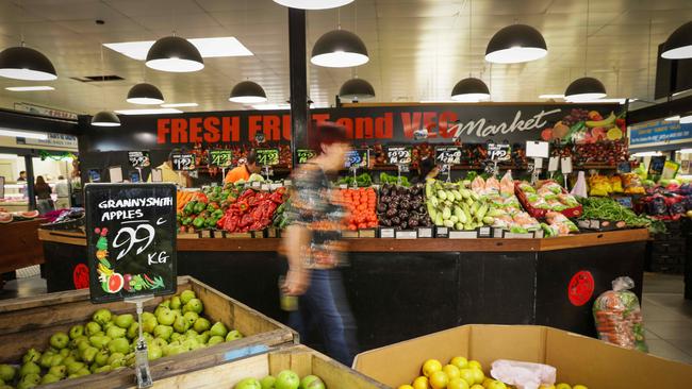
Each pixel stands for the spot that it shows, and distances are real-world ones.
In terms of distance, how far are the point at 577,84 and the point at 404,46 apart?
3.11m

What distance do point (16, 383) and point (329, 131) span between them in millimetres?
2097

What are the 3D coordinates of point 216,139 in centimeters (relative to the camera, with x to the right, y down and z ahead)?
(-270, -115, 856)

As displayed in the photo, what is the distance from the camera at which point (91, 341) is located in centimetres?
191

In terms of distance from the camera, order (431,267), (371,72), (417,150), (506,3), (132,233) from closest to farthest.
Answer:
(132,233) → (431,267) → (506,3) → (417,150) → (371,72)

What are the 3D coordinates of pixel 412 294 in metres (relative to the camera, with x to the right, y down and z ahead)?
(0.56, 0.85, 3.47)

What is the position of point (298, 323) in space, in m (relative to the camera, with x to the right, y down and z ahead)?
(-0.34, 0.93, 2.96)

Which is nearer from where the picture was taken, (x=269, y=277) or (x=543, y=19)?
(x=269, y=277)

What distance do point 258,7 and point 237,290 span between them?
4.22m

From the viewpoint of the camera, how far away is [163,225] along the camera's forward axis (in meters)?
1.38

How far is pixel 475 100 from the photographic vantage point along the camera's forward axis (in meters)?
8.50

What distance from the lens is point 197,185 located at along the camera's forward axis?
8.52 m

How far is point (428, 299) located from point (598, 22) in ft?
19.5

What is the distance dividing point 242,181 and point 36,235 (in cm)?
393

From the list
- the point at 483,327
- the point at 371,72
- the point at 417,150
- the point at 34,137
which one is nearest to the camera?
the point at 483,327

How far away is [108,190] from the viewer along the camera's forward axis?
127 centimetres

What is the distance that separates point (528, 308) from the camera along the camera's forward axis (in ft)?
11.3

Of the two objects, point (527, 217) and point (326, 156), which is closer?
point (326, 156)

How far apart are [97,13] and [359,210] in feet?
17.4

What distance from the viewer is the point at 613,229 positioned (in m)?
3.75

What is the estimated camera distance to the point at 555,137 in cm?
791

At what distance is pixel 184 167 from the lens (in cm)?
520

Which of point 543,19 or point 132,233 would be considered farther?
point 543,19
